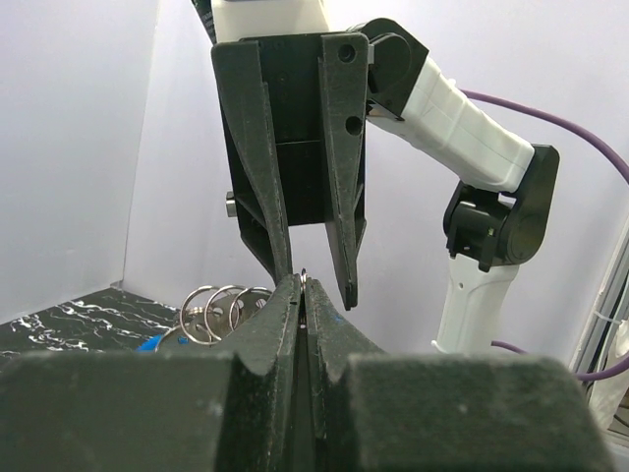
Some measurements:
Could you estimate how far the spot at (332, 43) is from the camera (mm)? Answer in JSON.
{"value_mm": 174}

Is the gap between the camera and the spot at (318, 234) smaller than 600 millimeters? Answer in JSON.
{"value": false}

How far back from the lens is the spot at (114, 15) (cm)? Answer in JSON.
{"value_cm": 76.1}

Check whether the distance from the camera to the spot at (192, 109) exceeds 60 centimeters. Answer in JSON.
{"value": true}

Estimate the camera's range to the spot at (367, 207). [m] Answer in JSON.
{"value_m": 0.796}

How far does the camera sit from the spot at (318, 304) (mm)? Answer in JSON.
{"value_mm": 112}

